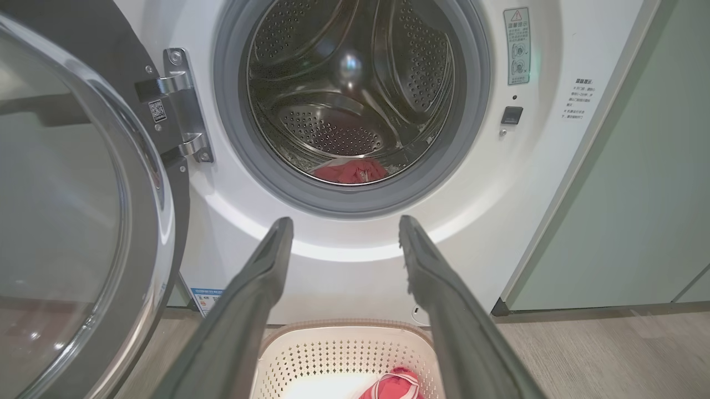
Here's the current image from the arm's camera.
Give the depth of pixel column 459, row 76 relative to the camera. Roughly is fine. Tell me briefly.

Roughly 332 mm from the viewpoint.

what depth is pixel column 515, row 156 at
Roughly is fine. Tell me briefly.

About 371 mm.

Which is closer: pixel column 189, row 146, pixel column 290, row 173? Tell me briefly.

Pixel column 189, row 146, I think.

